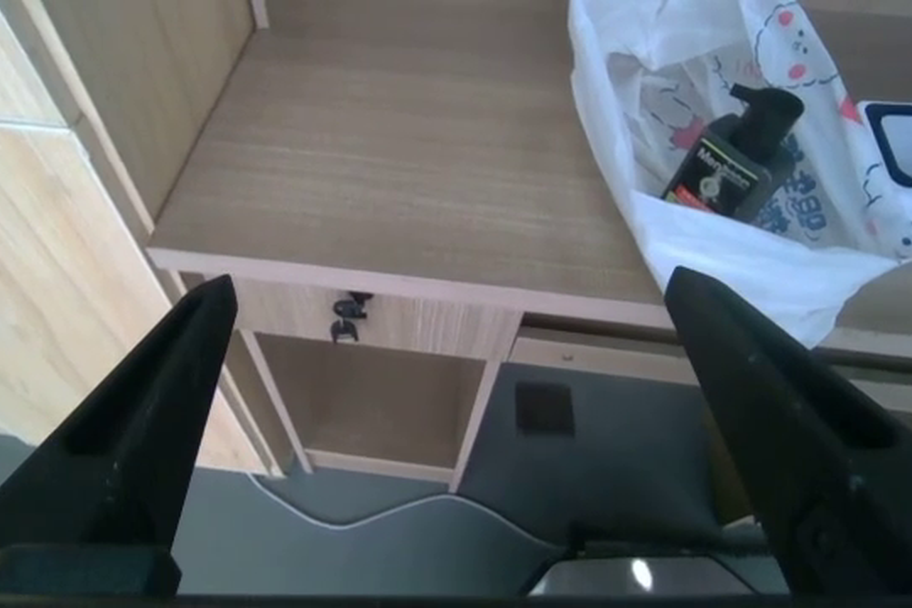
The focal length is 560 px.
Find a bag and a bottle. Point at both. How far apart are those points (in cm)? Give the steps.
Bag: pixel (664, 51), depth ≈ 53.8 cm
Bottle: pixel (737, 168), depth ≈ 38.5 cm
Gap across the image ≈ 15.7 cm
Depth gap = 53.8 - 38.5 = 15.3 cm
Straight-line distance = √(gap across the image² + depth gap²) = √(15.7² + 15.3²) = 21.9 cm
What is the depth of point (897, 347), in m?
0.428
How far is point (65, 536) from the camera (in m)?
0.069
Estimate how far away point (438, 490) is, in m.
1.041
